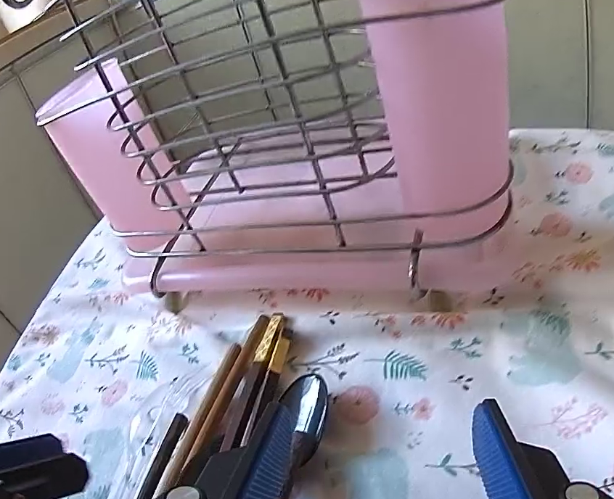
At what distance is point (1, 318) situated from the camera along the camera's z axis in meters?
0.767

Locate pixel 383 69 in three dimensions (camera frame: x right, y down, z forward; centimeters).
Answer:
(2.8, -7.2, 16.5)

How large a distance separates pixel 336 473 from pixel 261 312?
0.393 ft

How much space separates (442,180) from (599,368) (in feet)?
0.379

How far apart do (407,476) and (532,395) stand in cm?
6.7

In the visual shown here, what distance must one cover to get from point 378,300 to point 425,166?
91 millimetres

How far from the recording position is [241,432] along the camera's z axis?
7.93 inches

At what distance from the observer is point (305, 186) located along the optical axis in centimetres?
29.4

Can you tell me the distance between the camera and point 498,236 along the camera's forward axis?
210 mm

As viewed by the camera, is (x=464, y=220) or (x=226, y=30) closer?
(x=464, y=220)

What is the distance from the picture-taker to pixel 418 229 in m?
0.226

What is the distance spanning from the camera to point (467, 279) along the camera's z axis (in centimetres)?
20.9

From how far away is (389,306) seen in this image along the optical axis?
245mm

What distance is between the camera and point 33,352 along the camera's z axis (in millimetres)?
330

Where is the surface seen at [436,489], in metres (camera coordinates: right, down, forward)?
(0.050, 0.097, 0.157)

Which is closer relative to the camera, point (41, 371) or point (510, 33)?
point (41, 371)

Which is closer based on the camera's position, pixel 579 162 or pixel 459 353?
pixel 459 353

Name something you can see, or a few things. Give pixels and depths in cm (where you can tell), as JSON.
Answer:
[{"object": "dark spoon", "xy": [308, 409], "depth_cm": 19.2}, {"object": "wire rack", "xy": [272, 97]}]
